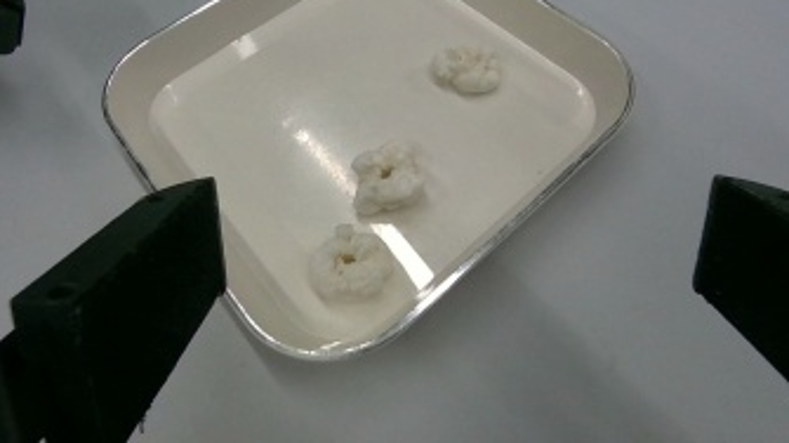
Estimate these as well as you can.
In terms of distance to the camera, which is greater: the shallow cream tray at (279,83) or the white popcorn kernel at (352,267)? shallow cream tray
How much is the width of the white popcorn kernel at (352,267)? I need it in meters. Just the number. 0.022
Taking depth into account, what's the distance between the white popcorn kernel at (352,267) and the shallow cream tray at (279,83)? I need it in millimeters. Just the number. 90
